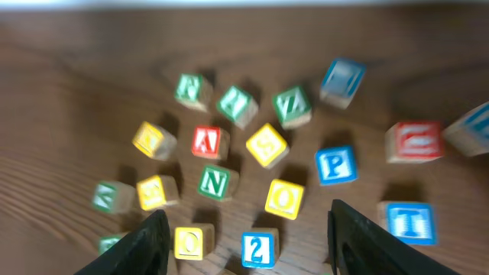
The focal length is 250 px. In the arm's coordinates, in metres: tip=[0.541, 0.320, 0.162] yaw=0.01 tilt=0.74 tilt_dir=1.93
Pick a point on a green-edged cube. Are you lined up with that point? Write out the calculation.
Green-edged cube: at (291, 102)
Going straight down, the gripper lands at: (287, 213)
Gap right in the picture ≈ 0.008 m
Gap up in the picture ≈ 0.103 m
Picture right, in the arm's axes = (cos(yaw), sin(yaw)) = (cos(0.01), sin(0.01)) = (1.000, 0.010)
Picture up, in the arm's axes = (-sin(yaw), cos(yaw)) = (-0.010, 1.000)
Move = gap right · picture right + gap up · picture up = 0.008 · (1.000, 0.010) + 0.103 · (-0.010, 1.000) = (0.007, 0.103) m
Goal = tip + move = (0.541, 0.320) + (0.007, 0.103) = (0.548, 0.423) m
Distance to move = √(0.007² + 0.103²) = 0.103 m
Lined up (within 0.02 m)? 0.103 ≥ 0.02, so no
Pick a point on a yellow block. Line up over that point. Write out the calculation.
Yellow block: at (283, 205)
Going straight down, the gripper lands at: (287, 213)
Gap right in the picture ≈ -0.004 m
Gap up in the picture ≈ 0.006 m
Picture right, in the arm's axes = (cos(yaw), sin(yaw)) = (cos(0.01), sin(0.01)) = (1.000, 0.010)
Picture up, in the arm's axes = (-sin(yaw), cos(yaw)) = (-0.010, 1.000)
Move = gap right · picture right + gap up · picture up = -0.004 · (1.000, 0.010) + 0.006 · (-0.010, 1.000) = (-0.004, 0.006) m
Goal = tip + move = (0.541, 0.320) + (-0.004, 0.006) = (0.537, 0.326) m
Distance to move = √((-0.004)² + 0.006²) = 0.007 m
Lined up to begin with (within 0.02 m)? 0.007 < 0.02, so yes
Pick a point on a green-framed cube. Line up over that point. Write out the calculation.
Green-framed cube: at (219, 179)
Going straight down, the gripper lands at: (287, 213)
Gap right in the picture ≈ -0.066 m
Gap up in the picture ≈ 0.032 m
Picture right, in the arm's axes = (cos(yaw), sin(yaw)) = (cos(0.01), sin(0.01)) = (1.000, 0.010)
Picture up, in the arm's axes = (-sin(yaw), cos(yaw)) = (-0.010, 1.000)
Move = gap right · picture right + gap up · picture up = -0.066 · (1.000, 0.010) + 0.032 · (-0.010, 1.000) = (-0.066, 0.031) m
Goal = tip + move = (0.541, 0.320) + (-0.066, 0.031) = (0.475, 0.351) m
Distance to move = √((-0.066)² + 0.031²) = 0.073 m
Lined up to begin with (within 0.02 m)? 0.073 ≥ 0.02, so no
